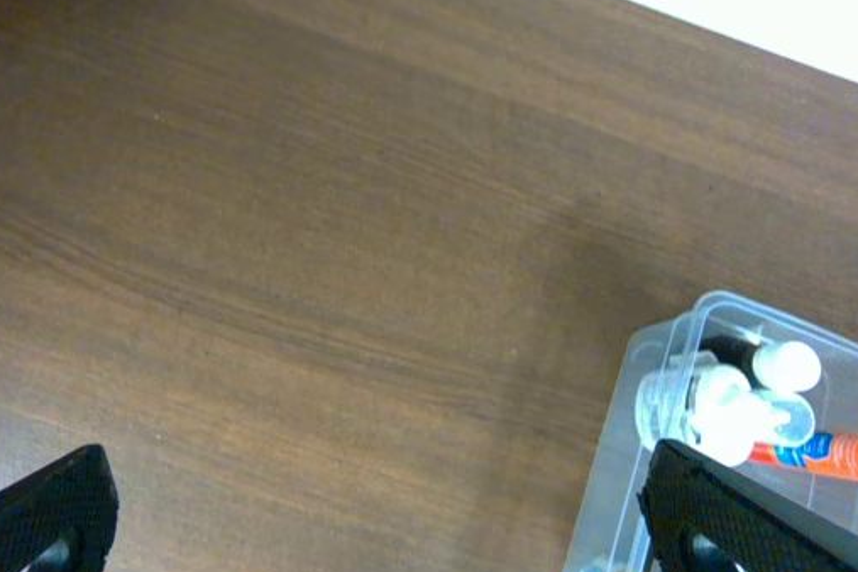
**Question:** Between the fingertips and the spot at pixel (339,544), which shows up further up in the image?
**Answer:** the fingertips

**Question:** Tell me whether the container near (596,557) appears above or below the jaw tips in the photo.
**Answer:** below

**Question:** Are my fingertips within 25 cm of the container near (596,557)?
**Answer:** no

